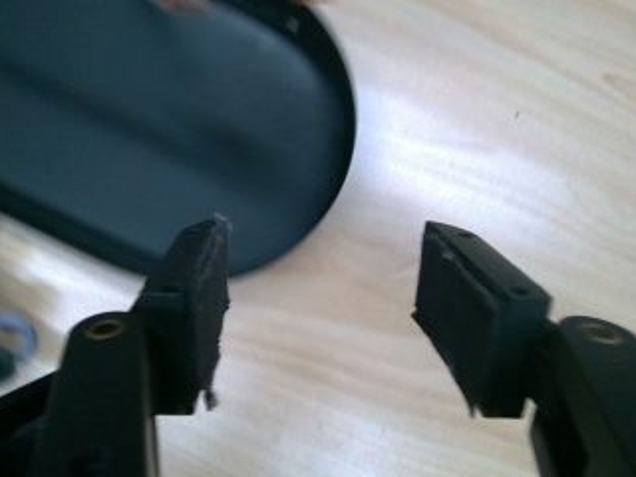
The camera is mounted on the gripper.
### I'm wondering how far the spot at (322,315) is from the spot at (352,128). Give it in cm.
9.4

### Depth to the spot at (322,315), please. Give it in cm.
22.2

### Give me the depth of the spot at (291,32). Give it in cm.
22.2

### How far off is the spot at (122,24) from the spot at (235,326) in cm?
16.7

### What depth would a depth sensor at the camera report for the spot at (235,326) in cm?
21.8

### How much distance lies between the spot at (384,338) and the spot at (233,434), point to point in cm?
9.0

